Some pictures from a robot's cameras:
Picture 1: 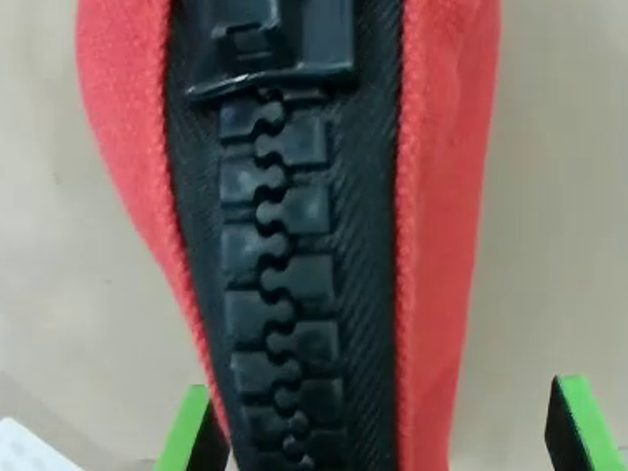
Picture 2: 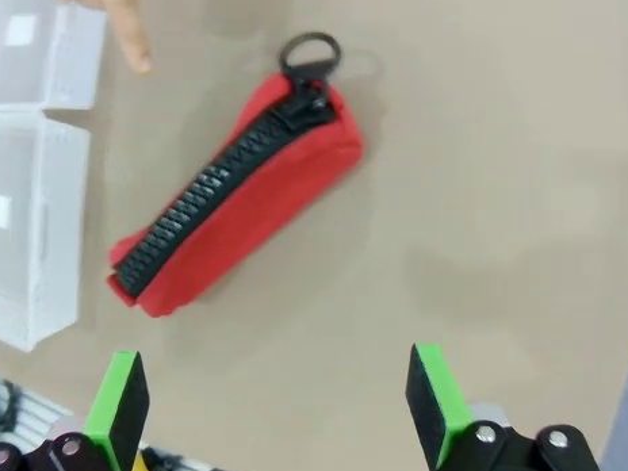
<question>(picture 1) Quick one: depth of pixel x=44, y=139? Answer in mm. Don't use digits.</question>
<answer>one hundred seventy-eight millimetres</answer>
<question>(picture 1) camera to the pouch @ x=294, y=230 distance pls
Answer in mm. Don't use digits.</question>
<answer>seventy-one millimetres</answer>
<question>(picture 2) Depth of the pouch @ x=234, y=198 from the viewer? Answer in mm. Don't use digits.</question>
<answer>three hundred three millimetres</answer>
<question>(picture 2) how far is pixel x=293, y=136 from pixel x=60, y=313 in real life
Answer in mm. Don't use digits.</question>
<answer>two hundred ninety-nine millimetres</answer>
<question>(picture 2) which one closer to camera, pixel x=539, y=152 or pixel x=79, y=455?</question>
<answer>pixel x=79, y=455</answer>
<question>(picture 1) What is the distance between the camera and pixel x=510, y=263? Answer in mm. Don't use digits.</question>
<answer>one hundred seventy-eight millimetres</answer>
